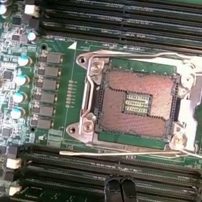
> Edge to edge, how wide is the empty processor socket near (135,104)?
About 6.0 cm, judging by the image.
